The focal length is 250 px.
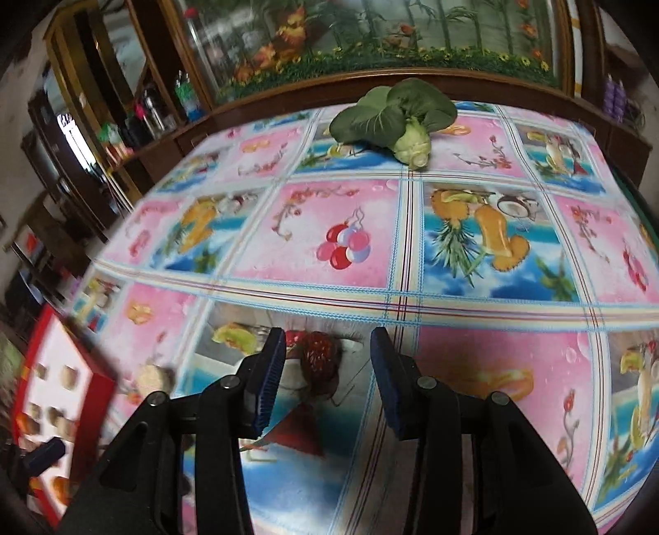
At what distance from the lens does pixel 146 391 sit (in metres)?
0.131

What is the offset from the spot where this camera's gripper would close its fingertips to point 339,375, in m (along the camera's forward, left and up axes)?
(0.001, -0.006, -0.020)

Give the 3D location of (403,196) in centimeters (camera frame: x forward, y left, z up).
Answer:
(21.1, -6.7, 6.6)

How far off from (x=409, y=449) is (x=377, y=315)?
0.079 meters

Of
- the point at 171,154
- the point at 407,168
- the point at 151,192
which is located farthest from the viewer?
the point at 171,154

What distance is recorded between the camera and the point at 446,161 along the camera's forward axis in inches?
9.24

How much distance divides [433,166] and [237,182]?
242 mm

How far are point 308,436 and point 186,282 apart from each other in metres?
0.170

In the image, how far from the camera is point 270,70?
2.944 feet

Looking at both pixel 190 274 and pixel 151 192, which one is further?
pixel 151 192

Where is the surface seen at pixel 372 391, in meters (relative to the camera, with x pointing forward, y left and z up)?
(0.120, -0.024, -0.062)

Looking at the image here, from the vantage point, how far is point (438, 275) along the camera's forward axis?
0.153 metres

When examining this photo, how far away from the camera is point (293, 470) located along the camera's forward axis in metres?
0.101

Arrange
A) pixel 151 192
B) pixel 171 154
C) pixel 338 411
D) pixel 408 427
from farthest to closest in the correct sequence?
pixel 171 154 > pixel 151 192 > pixel 338 411 > pixel 408 427

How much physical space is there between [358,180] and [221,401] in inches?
8.94

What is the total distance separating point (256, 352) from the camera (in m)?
0.150

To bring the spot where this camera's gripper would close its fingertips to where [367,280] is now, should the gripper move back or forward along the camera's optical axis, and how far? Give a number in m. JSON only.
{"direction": "forward", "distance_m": 0.035}

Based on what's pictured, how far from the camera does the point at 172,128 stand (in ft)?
3.791

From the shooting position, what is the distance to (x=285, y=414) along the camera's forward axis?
0.122 meters

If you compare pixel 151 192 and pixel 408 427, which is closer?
pixel 408 427

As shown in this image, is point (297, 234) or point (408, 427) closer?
point (408, 427)

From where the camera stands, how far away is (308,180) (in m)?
0.263

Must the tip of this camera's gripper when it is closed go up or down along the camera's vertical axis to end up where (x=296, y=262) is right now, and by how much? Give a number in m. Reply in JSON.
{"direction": "up", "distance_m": 0.043}

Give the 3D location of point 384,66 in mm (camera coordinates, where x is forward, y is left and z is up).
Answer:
(798, -247, 878)

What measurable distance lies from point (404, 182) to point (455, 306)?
0.137 metres

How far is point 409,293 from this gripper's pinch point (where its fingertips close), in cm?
5.9

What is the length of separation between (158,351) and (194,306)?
0.166ft
